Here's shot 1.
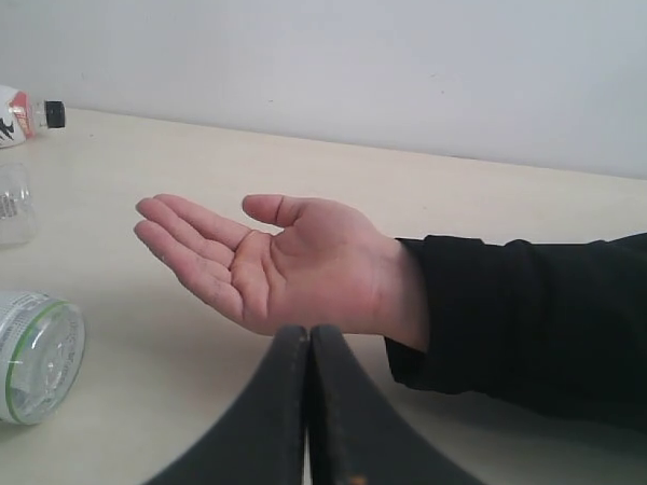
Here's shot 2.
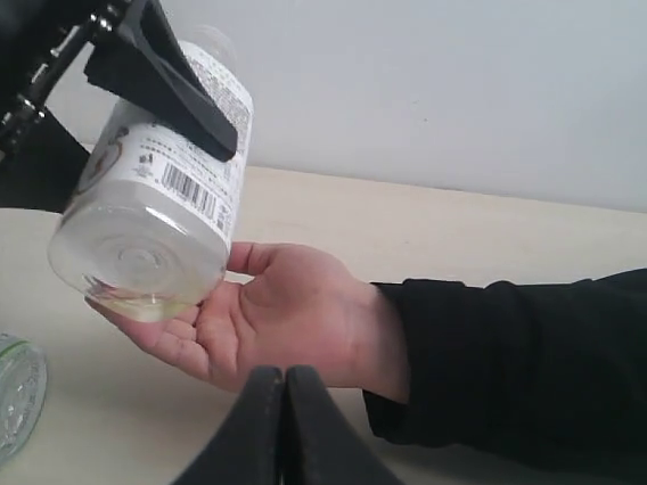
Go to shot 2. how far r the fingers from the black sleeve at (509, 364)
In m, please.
0.18m in a straight line.
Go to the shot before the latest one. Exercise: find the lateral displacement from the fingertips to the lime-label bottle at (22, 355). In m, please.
Something like 0.14m left.
